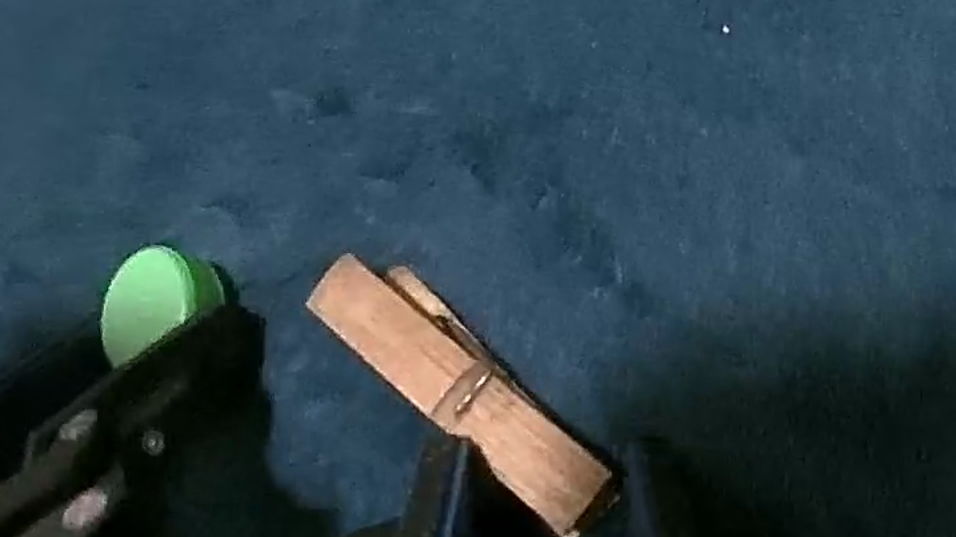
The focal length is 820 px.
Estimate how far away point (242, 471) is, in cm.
14.7
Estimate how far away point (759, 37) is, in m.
0.141
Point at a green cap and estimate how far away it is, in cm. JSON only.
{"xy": [156, 291], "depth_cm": 15.1}
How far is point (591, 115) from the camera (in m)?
0.147
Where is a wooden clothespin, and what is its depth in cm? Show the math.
Location: (394, 320)
Edge pixels: (434, 423), (495, 358)
Span in pixels = √((495 − 434)² + (423 − 358)²) = 89 px
Actual span ≈ 1.5 cm
Distance from the camera = focal length × actual span ÷ span in pixels = 820 × 1.5 ÷ 89 = 13.8 cm
